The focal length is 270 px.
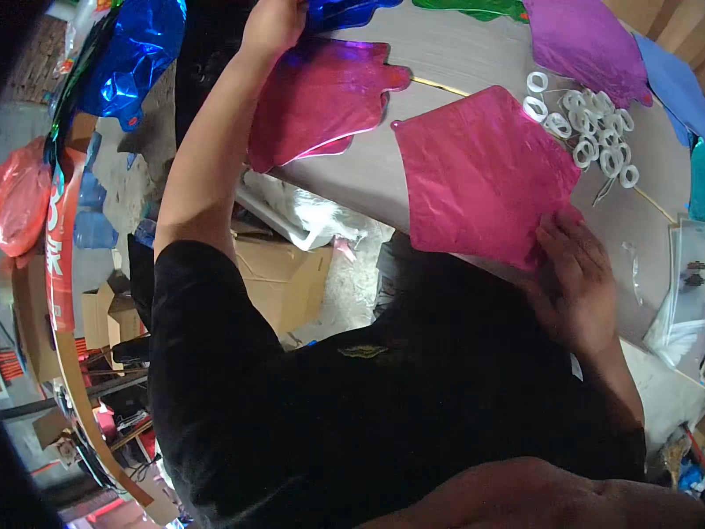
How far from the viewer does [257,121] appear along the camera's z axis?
0.375 metres

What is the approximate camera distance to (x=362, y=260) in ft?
3.739

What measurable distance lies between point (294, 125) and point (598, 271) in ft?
1.421

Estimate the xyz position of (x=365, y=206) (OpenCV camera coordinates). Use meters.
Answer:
(0.015, -0.072, 0.334)

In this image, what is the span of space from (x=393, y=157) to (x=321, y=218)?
1.303ft

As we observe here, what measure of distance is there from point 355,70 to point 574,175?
337mm

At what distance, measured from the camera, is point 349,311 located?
3.810 feet

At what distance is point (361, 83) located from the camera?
0.317 metres

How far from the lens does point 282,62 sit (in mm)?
362

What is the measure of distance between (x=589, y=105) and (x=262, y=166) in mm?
484

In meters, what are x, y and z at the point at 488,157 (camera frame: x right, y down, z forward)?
(0.163, -0.130, 0.281)

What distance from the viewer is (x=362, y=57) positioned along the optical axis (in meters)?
0.320

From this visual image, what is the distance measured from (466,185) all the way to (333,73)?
0.259 metres

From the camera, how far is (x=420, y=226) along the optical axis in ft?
1.033

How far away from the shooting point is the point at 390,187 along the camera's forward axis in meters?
0.323

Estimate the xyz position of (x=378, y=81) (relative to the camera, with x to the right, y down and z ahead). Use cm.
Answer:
(2.9, -25.1, 31.0)

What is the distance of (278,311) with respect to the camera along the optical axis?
74.8cm
